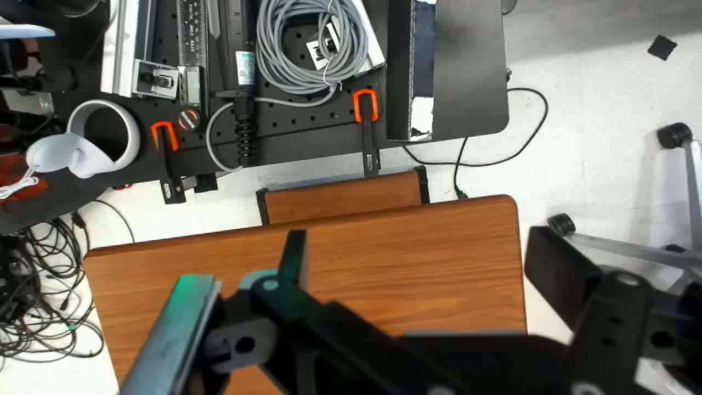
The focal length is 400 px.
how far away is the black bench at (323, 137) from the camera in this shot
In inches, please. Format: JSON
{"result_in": 20.9}
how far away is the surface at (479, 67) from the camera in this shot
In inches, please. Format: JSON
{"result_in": 19.6}
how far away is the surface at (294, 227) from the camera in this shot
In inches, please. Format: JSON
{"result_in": 21.4}
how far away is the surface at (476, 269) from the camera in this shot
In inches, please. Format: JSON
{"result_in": 20.7}
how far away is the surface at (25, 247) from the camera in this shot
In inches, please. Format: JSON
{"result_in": 56.0}
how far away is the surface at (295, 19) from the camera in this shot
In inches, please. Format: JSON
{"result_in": 19.6}
